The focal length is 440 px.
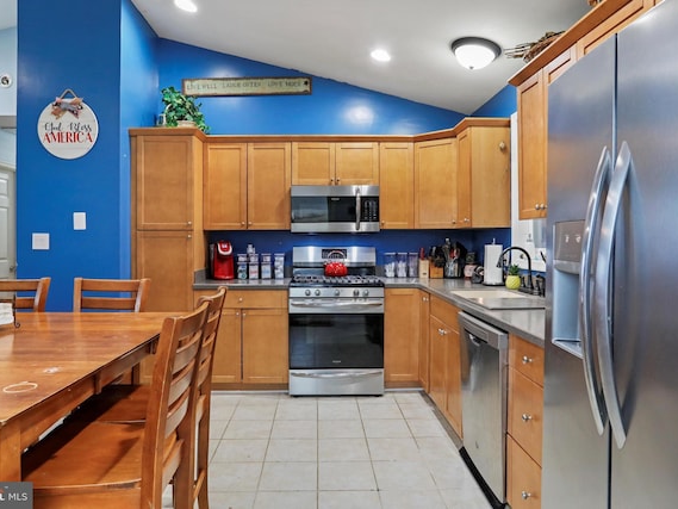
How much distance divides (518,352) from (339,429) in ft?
4.96

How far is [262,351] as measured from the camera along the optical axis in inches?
143

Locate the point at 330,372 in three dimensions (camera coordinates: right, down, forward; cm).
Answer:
(-7, 97, 360)

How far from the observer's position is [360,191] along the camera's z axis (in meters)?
3.92

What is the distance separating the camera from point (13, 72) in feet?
13.4

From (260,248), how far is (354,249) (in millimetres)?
920

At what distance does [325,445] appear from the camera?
8.90 ft

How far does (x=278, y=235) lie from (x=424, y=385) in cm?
193

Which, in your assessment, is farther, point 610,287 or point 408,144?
point 408,144

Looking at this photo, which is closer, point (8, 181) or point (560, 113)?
point (560, 113)

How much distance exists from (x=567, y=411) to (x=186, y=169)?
3.21 metres

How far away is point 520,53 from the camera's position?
105 inches

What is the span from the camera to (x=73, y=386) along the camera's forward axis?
3.76 ft

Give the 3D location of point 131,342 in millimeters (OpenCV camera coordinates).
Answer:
(-759, 322, 1594)

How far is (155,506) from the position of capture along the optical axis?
1.16 metres

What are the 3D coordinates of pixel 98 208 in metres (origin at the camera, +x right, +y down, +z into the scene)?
(-1.85, -0.36, 3.34)

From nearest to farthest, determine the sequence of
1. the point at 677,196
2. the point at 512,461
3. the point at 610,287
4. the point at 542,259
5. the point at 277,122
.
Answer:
the point at 677,196 < the point at 610,287 < the point at 512,461 < the point at 542,259 < the point at 277,122

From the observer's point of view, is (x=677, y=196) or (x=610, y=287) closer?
(x=677, y=196)

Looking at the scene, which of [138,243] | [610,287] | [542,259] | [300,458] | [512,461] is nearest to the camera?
[610,287]

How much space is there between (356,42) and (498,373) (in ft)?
8.69

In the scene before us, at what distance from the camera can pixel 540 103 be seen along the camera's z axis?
2348mm

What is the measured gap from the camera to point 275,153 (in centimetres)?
395

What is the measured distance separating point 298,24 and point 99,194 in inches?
78.8
